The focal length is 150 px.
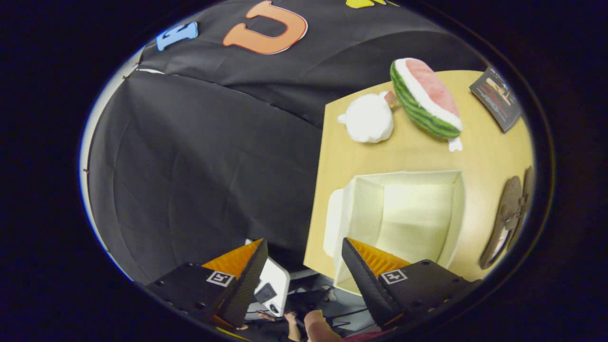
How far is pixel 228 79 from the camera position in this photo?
1.850 feet

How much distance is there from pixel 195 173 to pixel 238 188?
0.856 feet

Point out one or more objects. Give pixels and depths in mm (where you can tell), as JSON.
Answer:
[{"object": "counter", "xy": [427, 152], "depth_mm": 303}, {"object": "booklet", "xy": [497, 98]}, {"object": "watermelon plush", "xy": [427, 99]}, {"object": "white plush", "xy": [367, 119], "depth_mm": 355}]

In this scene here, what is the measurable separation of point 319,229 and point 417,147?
43.1 cm

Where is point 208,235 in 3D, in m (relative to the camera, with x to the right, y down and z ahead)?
(-0.588, 0.417, 0.683)

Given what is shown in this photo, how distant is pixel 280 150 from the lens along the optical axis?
2.855 ft

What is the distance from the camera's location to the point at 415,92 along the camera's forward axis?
22.2 cm

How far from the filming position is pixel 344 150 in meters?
0.532

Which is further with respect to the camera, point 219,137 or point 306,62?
point 219,137

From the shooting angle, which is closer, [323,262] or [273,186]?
[323,262]

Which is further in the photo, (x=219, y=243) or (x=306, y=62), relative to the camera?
(x=219, y=243)

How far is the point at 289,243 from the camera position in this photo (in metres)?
1.003

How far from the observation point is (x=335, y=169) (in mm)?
540

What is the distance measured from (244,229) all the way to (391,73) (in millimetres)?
1071

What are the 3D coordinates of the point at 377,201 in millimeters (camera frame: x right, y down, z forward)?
(163, 75, 331)

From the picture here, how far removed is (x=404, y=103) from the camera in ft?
0.894

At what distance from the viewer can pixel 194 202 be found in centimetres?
63.8

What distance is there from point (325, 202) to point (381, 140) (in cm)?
30.0
